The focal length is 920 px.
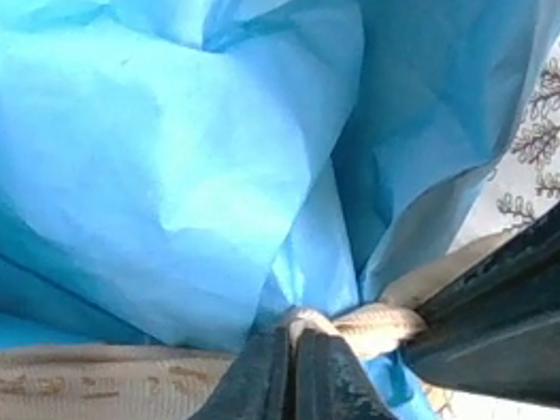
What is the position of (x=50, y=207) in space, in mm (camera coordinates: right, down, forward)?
(-32, 0, 130)

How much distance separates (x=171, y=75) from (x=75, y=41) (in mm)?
14

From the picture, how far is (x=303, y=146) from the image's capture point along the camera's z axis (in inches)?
5.65

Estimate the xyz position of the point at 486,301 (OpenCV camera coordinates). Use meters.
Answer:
(0.033, 0.015, 0.145)

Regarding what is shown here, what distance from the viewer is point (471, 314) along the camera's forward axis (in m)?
0.147

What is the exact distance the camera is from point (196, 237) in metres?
0.135

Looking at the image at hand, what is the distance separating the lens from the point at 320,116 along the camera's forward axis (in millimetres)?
146

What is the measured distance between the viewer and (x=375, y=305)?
0.154m

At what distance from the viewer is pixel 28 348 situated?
0.148m

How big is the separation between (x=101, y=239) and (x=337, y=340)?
0.123ft

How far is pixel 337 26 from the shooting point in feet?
0.496

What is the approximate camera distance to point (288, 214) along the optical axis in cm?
14.2

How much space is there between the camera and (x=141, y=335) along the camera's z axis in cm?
15.3

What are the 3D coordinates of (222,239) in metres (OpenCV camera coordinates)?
(-0.008, 0.005, 0.136)
